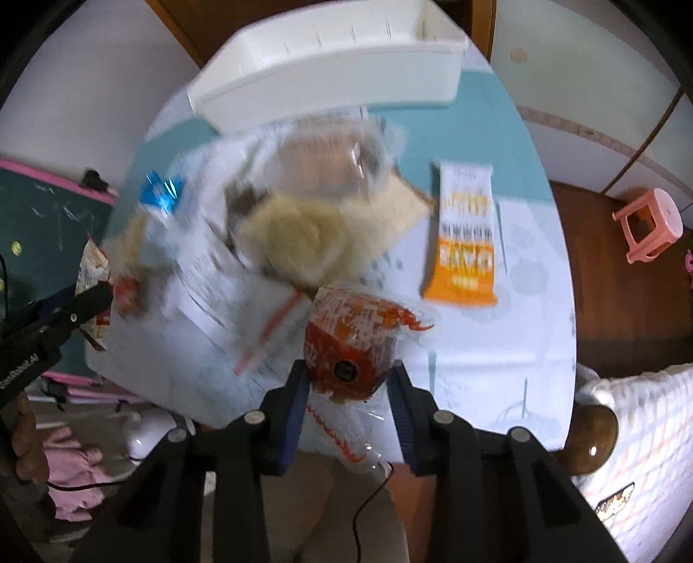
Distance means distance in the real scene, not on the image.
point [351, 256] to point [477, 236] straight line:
95 mm.
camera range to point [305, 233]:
172 mm.
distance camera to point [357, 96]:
219 mm.
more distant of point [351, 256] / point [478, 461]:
Point [351, 256].
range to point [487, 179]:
179 mm.
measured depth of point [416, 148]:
219 mm.
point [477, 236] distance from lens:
173 mm.
